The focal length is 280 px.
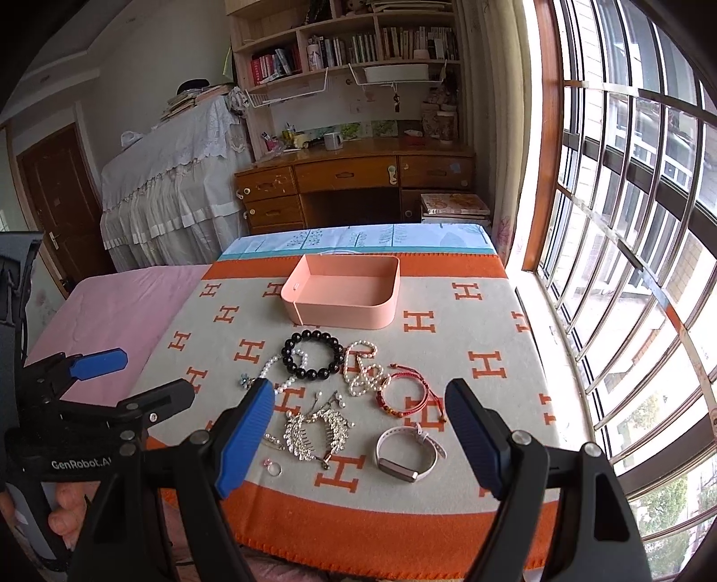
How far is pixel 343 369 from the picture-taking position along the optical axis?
0.36m

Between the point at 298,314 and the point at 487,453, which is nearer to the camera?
the point at 487,453

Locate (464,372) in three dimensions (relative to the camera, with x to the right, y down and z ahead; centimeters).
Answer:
(13.8, 8.4, 33.4)

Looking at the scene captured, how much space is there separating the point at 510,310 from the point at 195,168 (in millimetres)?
1605

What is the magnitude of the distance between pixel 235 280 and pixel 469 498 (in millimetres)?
583

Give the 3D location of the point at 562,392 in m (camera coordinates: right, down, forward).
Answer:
(0.587, 0.244, 0.604)

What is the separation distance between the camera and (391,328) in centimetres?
40.8

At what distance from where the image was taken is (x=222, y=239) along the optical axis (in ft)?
4.58

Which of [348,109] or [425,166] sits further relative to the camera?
[348,109]

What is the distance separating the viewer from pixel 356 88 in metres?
1.25

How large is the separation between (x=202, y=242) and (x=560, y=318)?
181.8 cm

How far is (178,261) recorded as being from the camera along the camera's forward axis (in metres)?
1.51

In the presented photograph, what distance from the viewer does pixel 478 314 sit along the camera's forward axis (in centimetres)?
40.4

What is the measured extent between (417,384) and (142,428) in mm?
304

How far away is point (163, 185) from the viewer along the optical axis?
1.25 m

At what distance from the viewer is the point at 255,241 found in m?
0.70

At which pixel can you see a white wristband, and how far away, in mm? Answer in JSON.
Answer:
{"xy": [410, 452], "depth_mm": 270}
